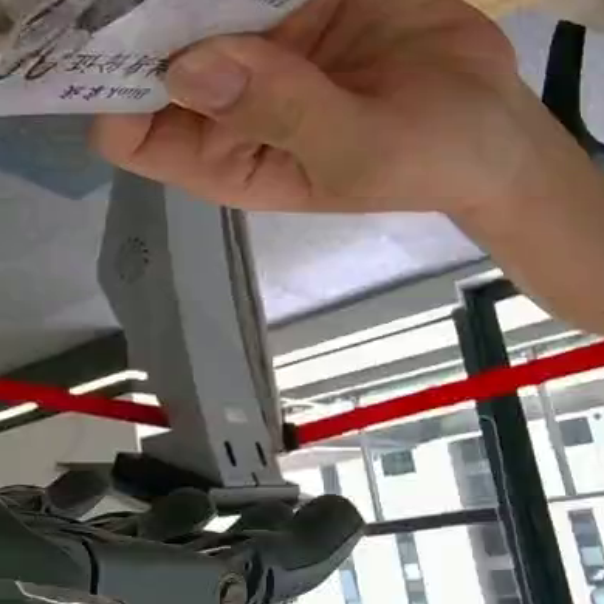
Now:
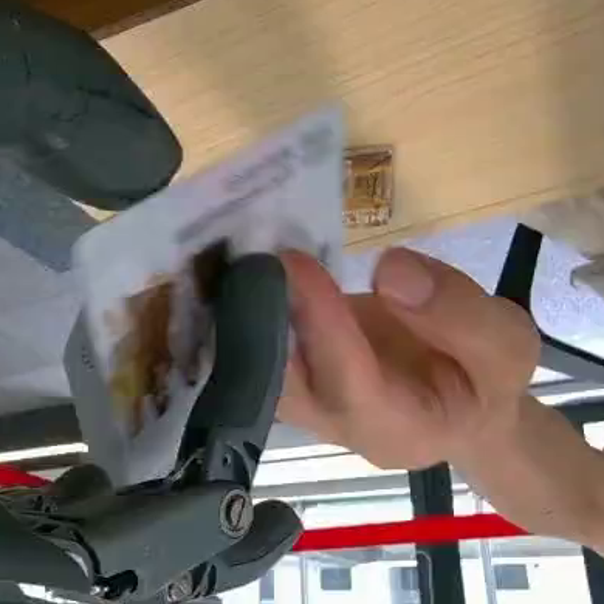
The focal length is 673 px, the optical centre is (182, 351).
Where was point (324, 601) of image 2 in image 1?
[390, 486]
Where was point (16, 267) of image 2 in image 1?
[31, 203]
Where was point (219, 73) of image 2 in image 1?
out of view
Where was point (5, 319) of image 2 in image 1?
[31, 260]
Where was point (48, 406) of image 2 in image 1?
[99, 338]
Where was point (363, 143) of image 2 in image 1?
out of view
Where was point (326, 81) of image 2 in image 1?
out of view
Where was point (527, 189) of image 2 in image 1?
out of view
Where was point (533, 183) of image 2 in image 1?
out of view
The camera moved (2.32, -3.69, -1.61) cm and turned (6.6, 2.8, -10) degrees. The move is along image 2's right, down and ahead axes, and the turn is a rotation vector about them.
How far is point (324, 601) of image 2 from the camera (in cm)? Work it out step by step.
Match in image 1: (390, 486)
Lens distortion: small
With the camera's turn undone = (390, 486) rotated by (-6.6, -2.8, 10) degrees = (327, 599)
Disparity in x = 327 − 324 = 3 px, too small to triangulate
Estimated depth ≈ 356.9 cm
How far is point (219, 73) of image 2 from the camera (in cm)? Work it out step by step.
Match in image 1: out of view, so can't triangulate
Estimated depth ≈ 38.6 cm
